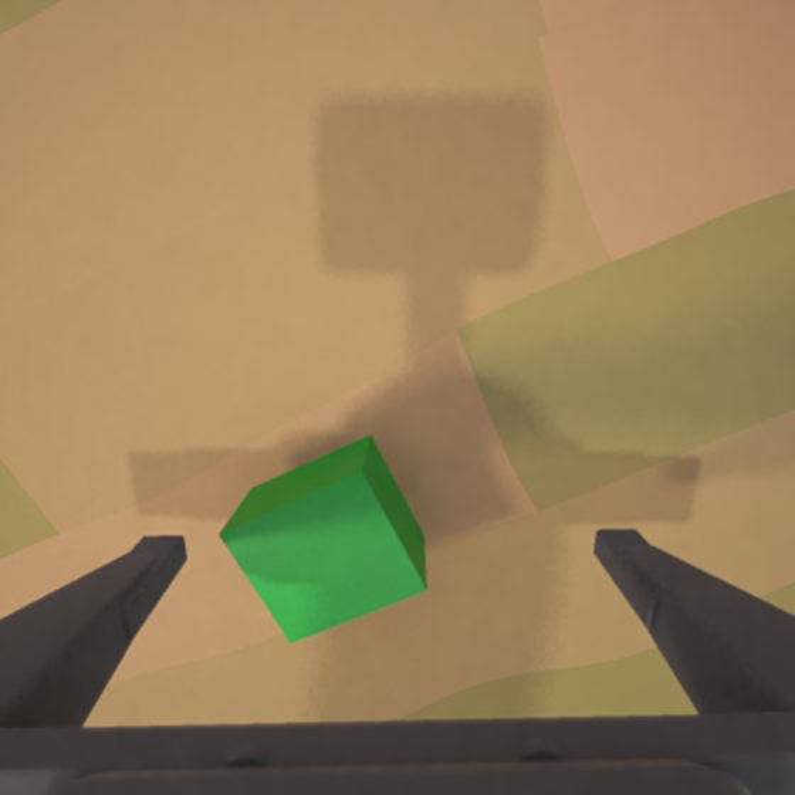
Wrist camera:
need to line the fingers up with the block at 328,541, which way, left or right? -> Left.
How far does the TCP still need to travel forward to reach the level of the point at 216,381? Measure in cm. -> 2.8 cm.
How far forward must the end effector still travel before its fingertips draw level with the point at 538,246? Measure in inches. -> 0.9 in.
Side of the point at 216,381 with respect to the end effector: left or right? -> Left.
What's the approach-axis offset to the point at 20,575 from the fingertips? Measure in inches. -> 1.3 in.
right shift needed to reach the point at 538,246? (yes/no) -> Yes.
